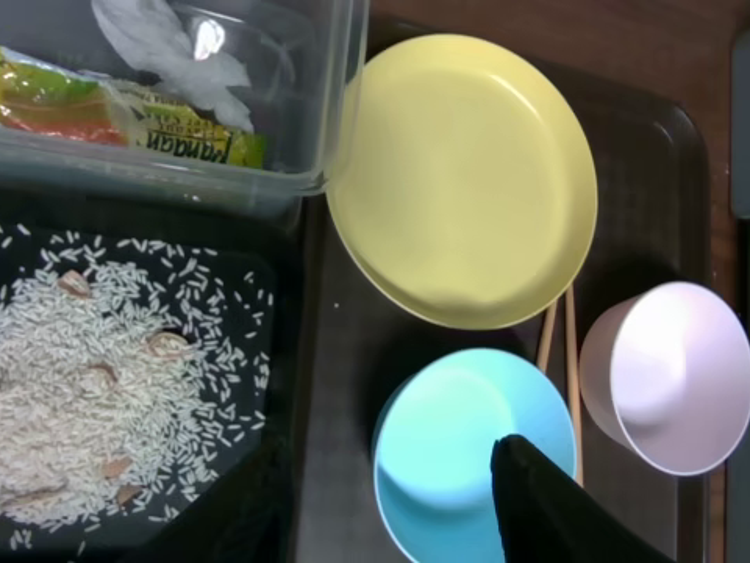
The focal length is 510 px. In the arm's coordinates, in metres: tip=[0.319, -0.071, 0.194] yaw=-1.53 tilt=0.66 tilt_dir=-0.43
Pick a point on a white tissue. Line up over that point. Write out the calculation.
White tissue: pixel (147, 38)
Going straight down, the gripper lands at: (268, 384)
Error right in the picture ≈ -0.071 m
Error up in the picture ≈ 0.178 m
Picture right, in the arm's axes = (cos(yaw), sin(yaw)) = (cos(-1.53), sin(-1.53)) = (0.041, -0.999)
Picture up, in the arm's axes = (-sin(yaw), cos(yaw)) = (0.999, 0.041)
Move = error right × picture right + error up × picture up = -0.071 × (0.041, -0.999) + 0.178 × (0.999, 0.041) = (0.175, 0.078) m
Target = tip + move = (0.319, -0.071) + (0.175, 0.078) = (0.494, 0.007) m
Length of the move = √(0.175² + 0.078²) = 0.192 m
Lined up already (within 0.02 m)? 0.192 ≥ 0.02, so no
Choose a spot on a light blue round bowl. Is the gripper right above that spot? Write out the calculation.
Light blue round bowl: pixel (482, 396)
Going straight down, the gripper lands at: (268, 384)
Error right in the picture ≈ 0.132 m
Error up in the picture ≈ -0.009 m
Picture right, in the arm's axes = (cos(yaw), sin(yaw)) = (cos(-1.53), sin(-1.53)) = (0.041, -0.999)
Picture up, in the arm's axes = (-sin(yaw), cos(yaw)) = (0.999, 0.041)
Move = error right × picture right + error up × picture up = 0.132 × (0.041, -0.999) + (-0.009) × (0.999, 0.041) = (-0.004, -0.132) m
Target = tip + move = (0.319, -0.071) + (-0.004, -0.132) = (0.315, -0.203) m
Length of the move = √((-0.004)² + (-0.132)²) = 0.132 m
Lined up (within 0.02 m)? 0.132 ≥ 0.02, so no
